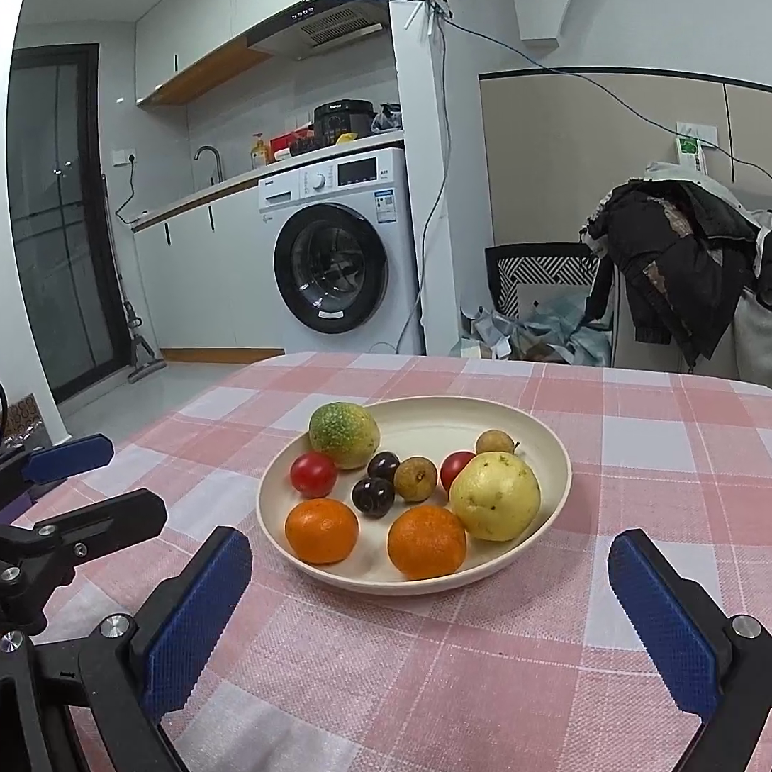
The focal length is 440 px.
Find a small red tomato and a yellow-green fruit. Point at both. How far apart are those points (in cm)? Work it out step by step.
Small red tomato: at (312, 472), depth ≈ 26.7 cm
Yellow-green fruit: at (494, 498), depth ≈ 20.1 cm
Offset in the image plane ≈ 10.5 cm
Depth offset = 26.7 - 20.1 = 6.6 cm
Distance = √(offset in the image plane² + depth offset²) = √(10.5² + 6.6²) = 12.4 cm
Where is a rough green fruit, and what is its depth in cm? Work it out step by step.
Location: (340, 430)
Edges: (327, 455), (362, 407)
Span in pixels = √((362 - 327)² + (455 - 407)²) = 59 px
Real span ≈ 4.1 cm
Distance = focal length · real span / span in pixels = 440 · 4.1 / 59 = 30.6 cm
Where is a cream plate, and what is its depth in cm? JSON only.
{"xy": [431, 427], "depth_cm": 33.8}
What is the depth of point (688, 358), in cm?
86.9
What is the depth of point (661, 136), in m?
1.229
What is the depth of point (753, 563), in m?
0.179
